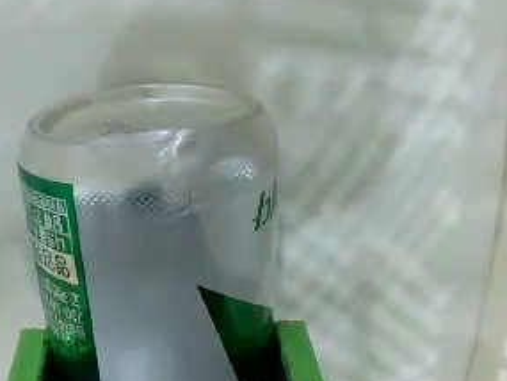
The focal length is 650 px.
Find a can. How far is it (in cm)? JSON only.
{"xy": [150, 180], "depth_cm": 11.2}
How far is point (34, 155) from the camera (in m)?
0.119
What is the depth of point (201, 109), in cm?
12.0
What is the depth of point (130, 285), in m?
0.117
